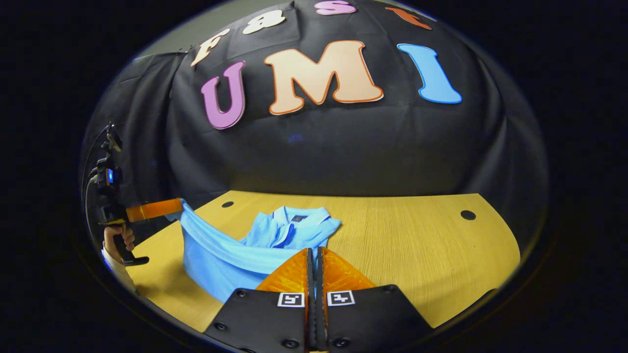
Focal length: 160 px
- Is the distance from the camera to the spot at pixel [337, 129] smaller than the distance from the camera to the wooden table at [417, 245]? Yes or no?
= No
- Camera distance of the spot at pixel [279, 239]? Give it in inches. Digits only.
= 13.5
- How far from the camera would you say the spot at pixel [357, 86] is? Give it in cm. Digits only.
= 38.6
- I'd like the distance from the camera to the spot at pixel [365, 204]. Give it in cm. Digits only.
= 48.6
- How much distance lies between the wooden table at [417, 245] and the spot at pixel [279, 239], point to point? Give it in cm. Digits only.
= 31.5
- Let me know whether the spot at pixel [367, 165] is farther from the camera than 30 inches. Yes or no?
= No
